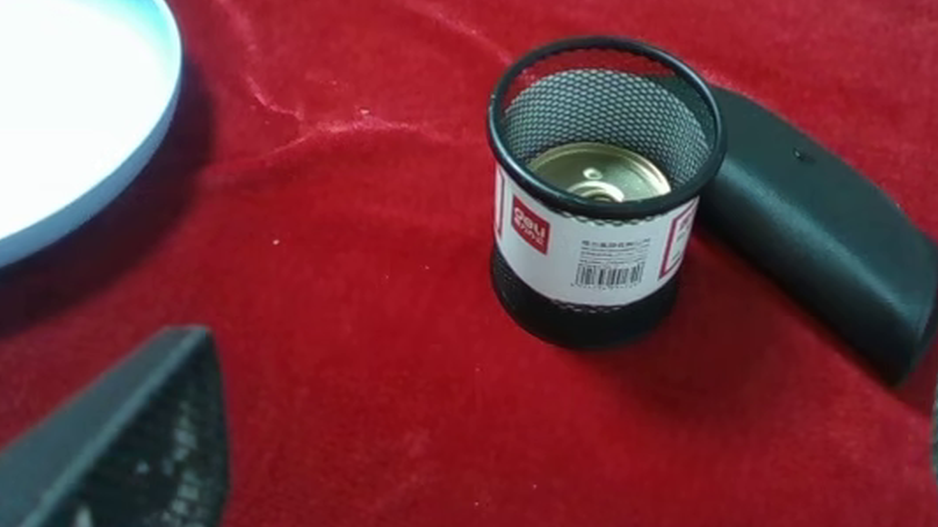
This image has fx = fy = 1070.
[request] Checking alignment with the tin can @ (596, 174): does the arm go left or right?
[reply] right
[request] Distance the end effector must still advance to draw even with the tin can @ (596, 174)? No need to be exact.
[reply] 0.30 metres
